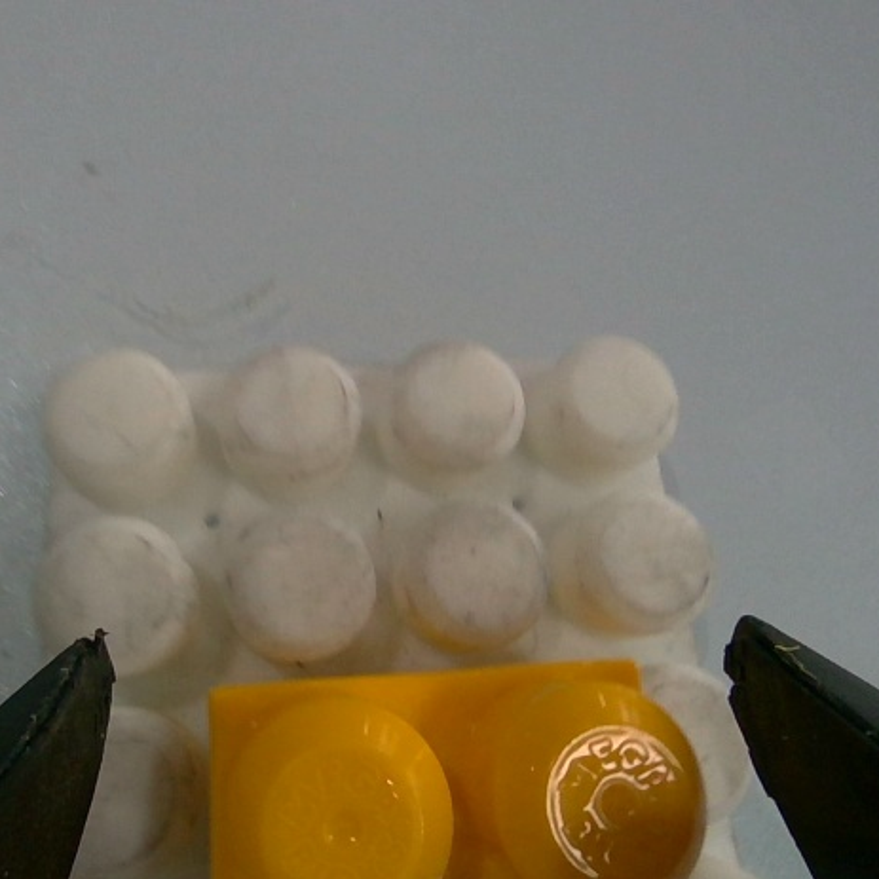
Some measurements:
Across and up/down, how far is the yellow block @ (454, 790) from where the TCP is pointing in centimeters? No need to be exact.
right 1, down 2
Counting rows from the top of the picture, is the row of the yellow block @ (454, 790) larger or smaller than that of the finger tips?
larger
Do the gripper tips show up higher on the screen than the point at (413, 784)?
yes
